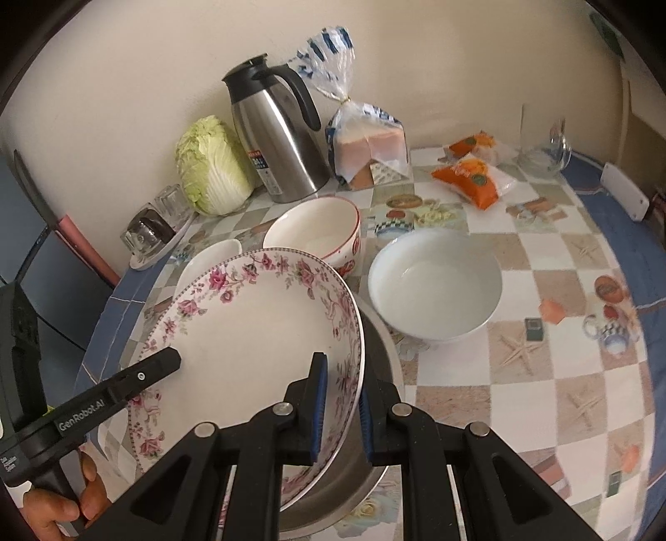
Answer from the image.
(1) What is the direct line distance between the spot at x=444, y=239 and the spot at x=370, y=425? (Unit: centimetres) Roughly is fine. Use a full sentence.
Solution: The spot at x=444, y=239 and the spot at x=370, y=425 sit about 20 centimetres from each other.
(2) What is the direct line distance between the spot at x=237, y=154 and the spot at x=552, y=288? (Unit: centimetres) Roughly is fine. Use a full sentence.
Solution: The spot at x=237, y=154 and the spot at x=552, y=288 sit about 55 centimetres from each other.
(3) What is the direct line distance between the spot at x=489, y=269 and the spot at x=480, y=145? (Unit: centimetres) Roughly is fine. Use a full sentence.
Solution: The spot at x=489, y=269 and the spot at x=480, y=145 sit about 29 centimetres from each other.
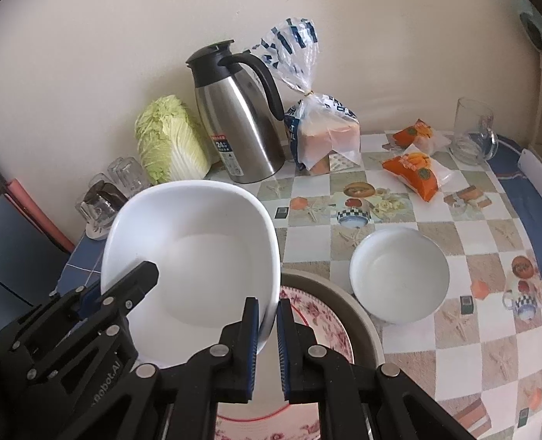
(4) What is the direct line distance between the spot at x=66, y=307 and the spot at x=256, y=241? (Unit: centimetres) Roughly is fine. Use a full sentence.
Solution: The spot at x=66, y=307 and the spot at x=256, y=241 sit about 13 centimetres from each other.
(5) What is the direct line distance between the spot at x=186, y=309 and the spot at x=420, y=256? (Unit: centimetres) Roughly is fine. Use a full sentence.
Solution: The spot at x=186, y=309 and the spot at x=420, y=256 sit about 25 centimetres from each other.
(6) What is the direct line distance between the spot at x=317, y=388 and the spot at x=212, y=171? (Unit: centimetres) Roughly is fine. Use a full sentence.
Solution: The spot at x=317, y=388 and the spot at x=212, y=171 sit about 55 centimetres from each other.
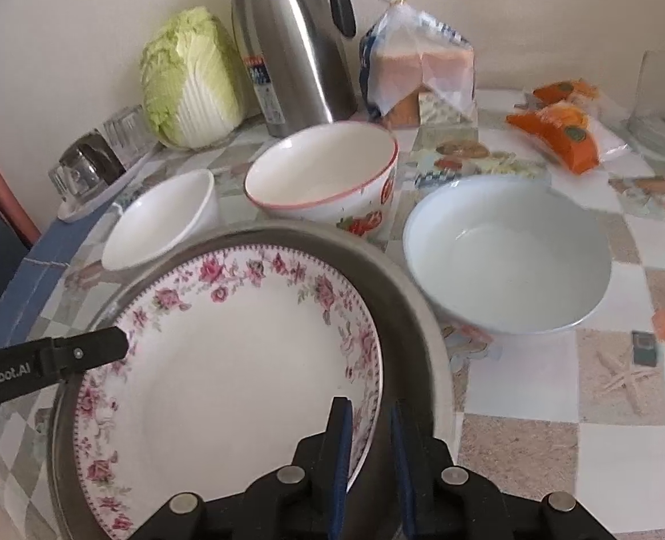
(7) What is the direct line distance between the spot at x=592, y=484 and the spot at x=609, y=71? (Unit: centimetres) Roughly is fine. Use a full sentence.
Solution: The spot at x=592, y=484 and the spot at x=609, y=71 sit about 52 centimetres from each other.
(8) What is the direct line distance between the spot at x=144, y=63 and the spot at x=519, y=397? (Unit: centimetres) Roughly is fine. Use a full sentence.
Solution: The spot at x=144, y=63 and the spot at x=519, y=397 sit about 55 centimetres from each other.
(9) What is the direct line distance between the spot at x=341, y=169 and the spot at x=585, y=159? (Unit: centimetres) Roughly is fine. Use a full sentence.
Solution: The spot at x=341, y=169 and the spot at x=585, y=159 sit about 22 centimetres from each other.
